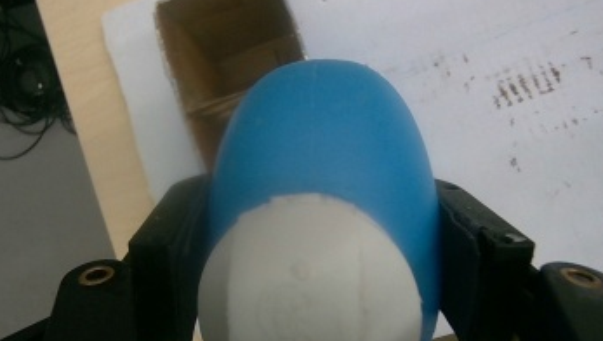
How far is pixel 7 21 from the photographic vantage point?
3.659ft

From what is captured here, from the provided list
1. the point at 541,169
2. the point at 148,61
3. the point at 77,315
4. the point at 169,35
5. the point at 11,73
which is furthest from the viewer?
the point at 11,73

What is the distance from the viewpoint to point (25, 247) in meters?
1.20

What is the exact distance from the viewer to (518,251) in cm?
7.3

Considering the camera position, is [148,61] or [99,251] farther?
[99,251]

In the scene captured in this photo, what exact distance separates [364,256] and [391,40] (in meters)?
0.42

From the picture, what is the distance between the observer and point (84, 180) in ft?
3.85

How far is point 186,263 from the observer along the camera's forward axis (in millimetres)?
75

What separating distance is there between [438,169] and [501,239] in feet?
1.25

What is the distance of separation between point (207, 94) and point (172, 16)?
7.3 cm

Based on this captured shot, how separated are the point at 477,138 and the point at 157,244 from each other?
0.43 metres

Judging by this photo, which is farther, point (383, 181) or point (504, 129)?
point (504, 129)

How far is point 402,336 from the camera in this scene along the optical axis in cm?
6.3

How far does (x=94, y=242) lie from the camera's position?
117.2cm

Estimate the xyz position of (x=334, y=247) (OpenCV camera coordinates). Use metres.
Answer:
(0.005, 0.012, 0.061)

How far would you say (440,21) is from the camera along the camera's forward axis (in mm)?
436

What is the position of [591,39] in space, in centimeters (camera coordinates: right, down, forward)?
(30.8, -14.0, 42.4)

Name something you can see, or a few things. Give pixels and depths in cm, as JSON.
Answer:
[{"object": "bottle", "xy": [324, 183], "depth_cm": 6.9}]
